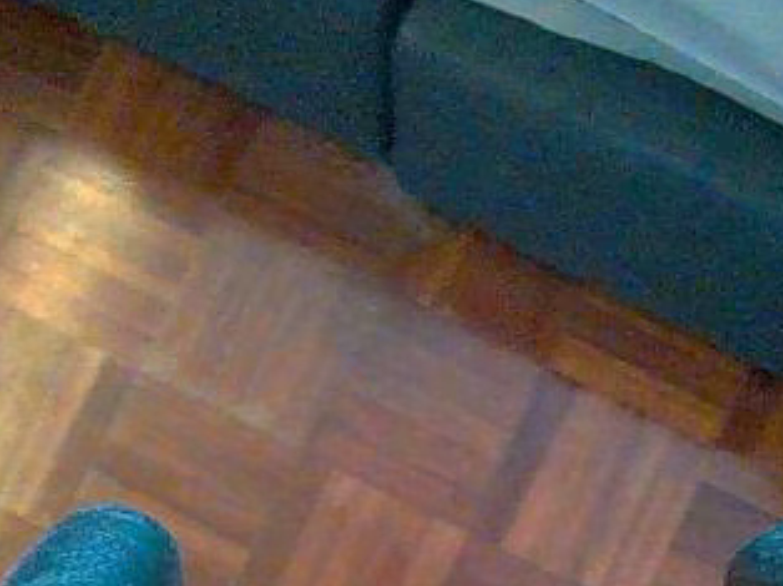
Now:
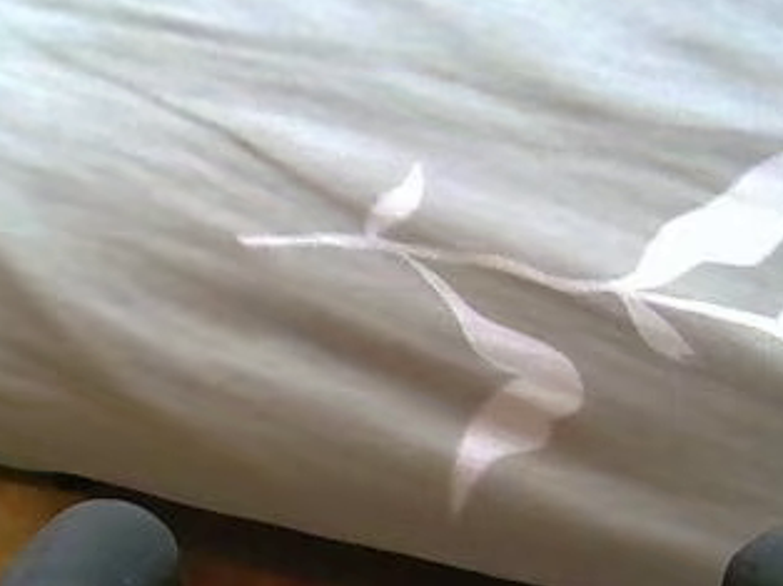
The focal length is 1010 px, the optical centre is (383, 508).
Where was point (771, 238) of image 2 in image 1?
out of view
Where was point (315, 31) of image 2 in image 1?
out of view
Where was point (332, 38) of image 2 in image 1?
out of view
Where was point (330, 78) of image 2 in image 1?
out of view
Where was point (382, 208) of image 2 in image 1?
out of view
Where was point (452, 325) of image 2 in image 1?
out of view
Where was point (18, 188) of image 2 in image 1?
out of view
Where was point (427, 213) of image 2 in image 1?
out of view
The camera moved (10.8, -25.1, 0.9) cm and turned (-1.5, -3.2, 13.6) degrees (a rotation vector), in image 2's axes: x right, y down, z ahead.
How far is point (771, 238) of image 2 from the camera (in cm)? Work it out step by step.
Same point in image 1: out of view, so can't triangulate
Depth by eye ≈ 21.1 cm
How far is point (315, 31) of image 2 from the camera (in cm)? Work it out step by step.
Same point in image 1: out of view, so can't triangulate
Depth by eye ≈ 22.4 cm
